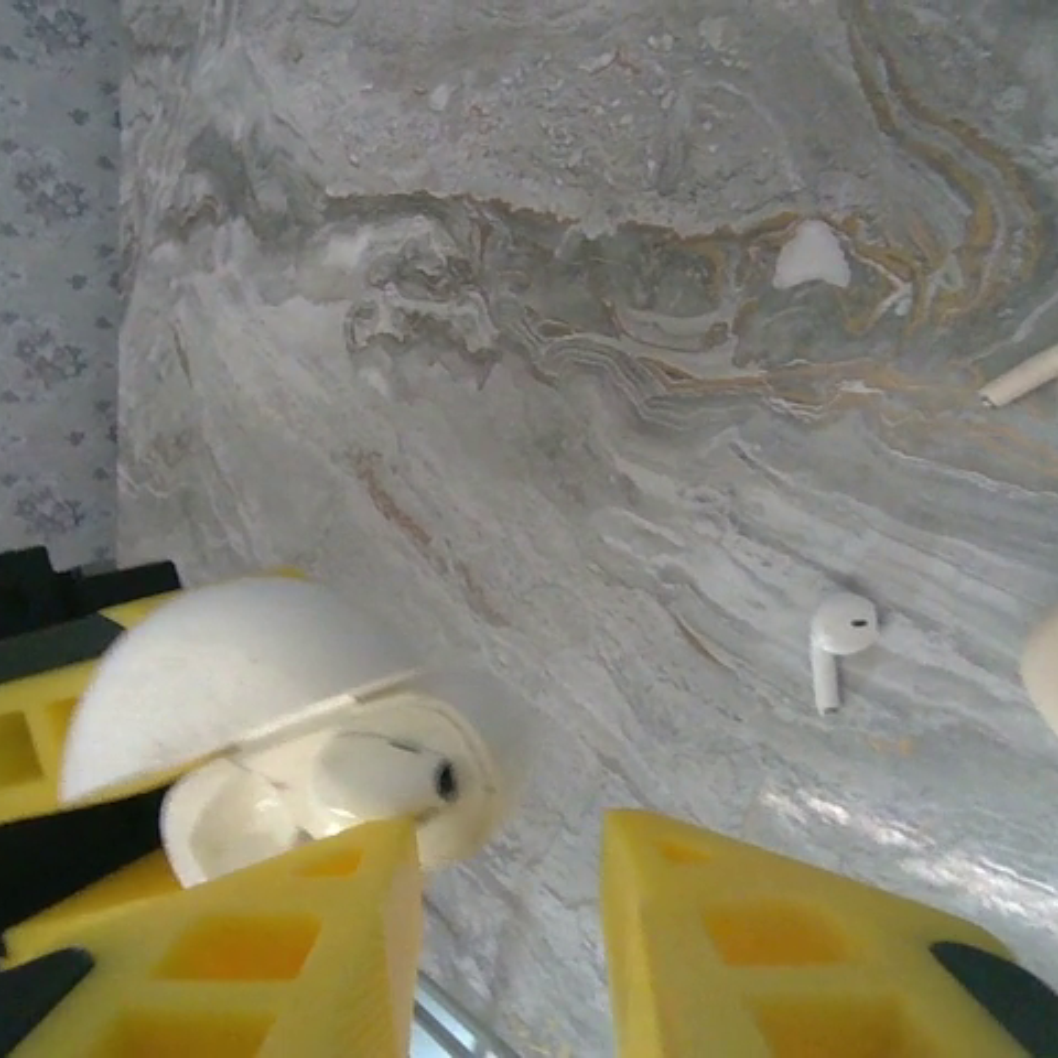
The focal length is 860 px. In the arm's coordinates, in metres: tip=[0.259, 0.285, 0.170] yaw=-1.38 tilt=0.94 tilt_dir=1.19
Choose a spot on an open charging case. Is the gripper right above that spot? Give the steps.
Open charging case: at (223, 834)
Spot straight below the gripper: (1019, 678)
Error right in the image ≈ -0.034 m
Error up in the image ≈ -0.003 m
Image right, in the arm's axes = (cos(yaw), sin(yaw)) = (cos(-1.38), sin(-1.38)) = (0.190, -0.982)
Image up, in the arm's axes = (-sin(yaw), cos(yaw)) = (0.982, 0.190)
Move = error right × image right + error up × image up = -0.034 × (0.190, -0.982) + (-0.003) × (0.982, 0.190) = (-0.009, 0.033) m
Goal = tip + move = (0.259, 0.285) + (-0.009, 0.033) = (0.250, 0.318) m
Distance to move = √((-0.009)² + 0.033²) = 0.034 m
Lined up (within 0.02 m)? 0.034 ≥ 0.02, so no
